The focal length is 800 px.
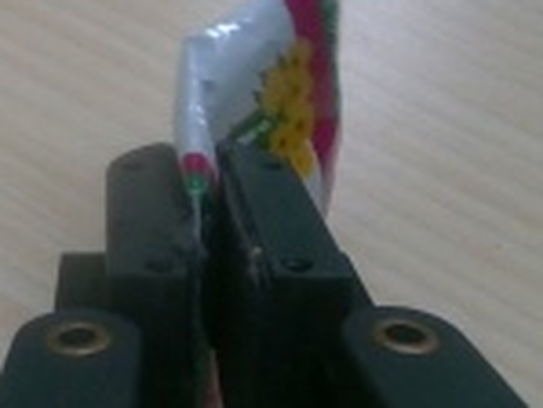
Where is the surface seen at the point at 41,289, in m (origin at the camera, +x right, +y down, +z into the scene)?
(-0.043, 0.016, 0.144)

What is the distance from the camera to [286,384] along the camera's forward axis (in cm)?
7.8

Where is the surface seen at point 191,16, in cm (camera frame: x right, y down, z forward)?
(-2.2, -5.0, 20.8)

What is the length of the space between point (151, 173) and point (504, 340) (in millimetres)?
103

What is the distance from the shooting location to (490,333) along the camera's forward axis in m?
0.175

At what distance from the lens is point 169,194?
3.67 inches

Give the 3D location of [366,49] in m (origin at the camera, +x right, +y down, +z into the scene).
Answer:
(0.025, -0.043, 0.223)

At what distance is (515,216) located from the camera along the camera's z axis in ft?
0.654

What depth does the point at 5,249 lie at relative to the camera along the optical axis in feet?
0.481

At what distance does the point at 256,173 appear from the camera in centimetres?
9.6

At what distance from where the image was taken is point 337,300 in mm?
77

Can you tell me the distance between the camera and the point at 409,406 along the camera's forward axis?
64 millimetres

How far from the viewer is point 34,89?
0.572 ft
